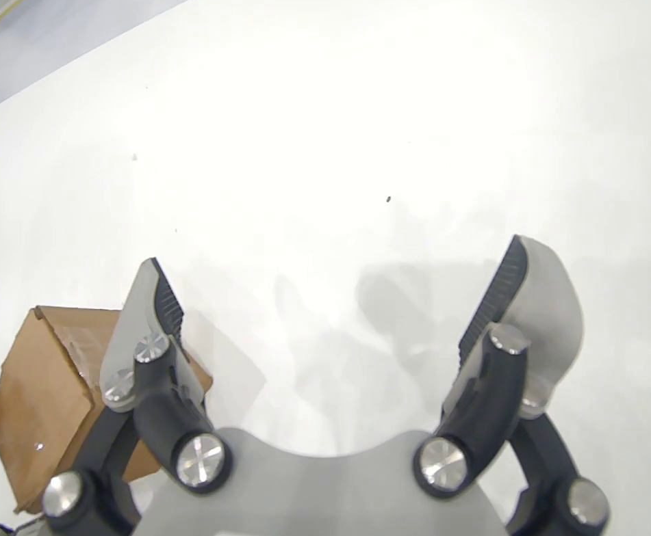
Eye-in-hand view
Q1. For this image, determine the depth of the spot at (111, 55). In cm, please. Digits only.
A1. 36.0

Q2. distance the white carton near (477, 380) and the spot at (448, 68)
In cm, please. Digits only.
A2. Not in this picture

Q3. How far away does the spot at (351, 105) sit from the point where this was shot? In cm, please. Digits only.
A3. 21.3

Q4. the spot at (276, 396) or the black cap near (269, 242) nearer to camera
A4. Not in this picture

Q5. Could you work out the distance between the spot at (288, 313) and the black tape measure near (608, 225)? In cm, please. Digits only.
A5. No black tape measure visible

